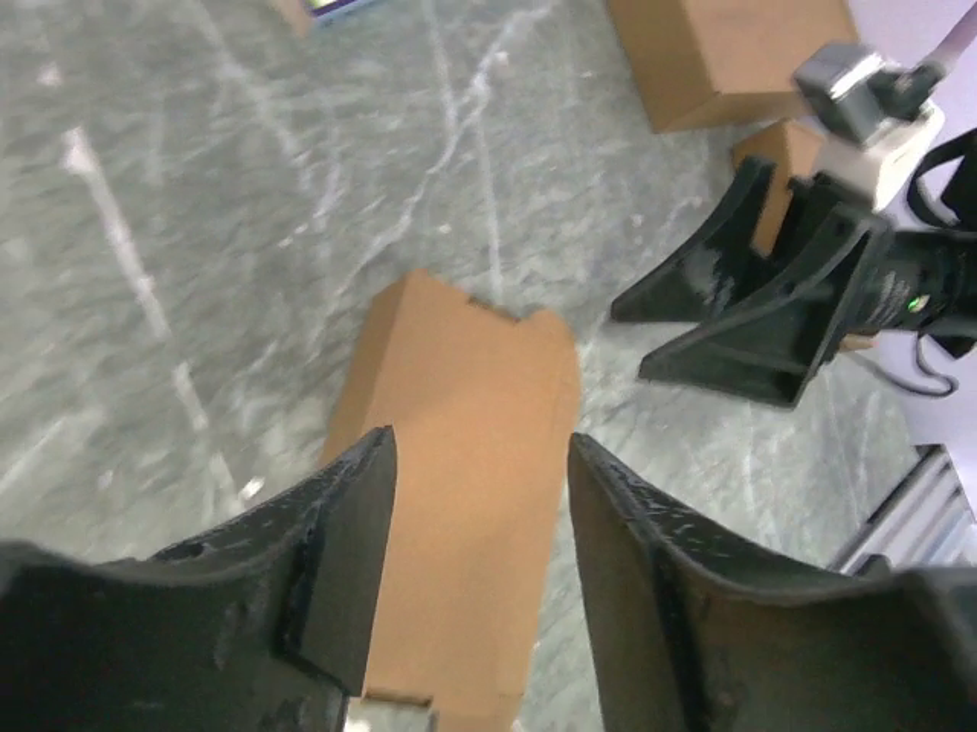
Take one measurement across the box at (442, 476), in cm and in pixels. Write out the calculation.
Real size ≈ 17.5 cm
Edges: (400, 700), (475, 302)
Size in pixels = √((475 − 400)² + (700 − 302)²) = 405 px
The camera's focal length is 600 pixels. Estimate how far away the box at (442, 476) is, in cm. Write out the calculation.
Depth = focal length × real size ÷ size in pixels = 600 × 17.5 ÷ 405 = 25.9 cm
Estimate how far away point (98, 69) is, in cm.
26.7
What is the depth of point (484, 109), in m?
0.382
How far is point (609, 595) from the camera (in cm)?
10.0
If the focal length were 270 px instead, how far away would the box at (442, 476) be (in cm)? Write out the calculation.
Depth = focal length × real size ÷ size in pixels = 270 × 17.5 ÷ 405 = 11.7 cm
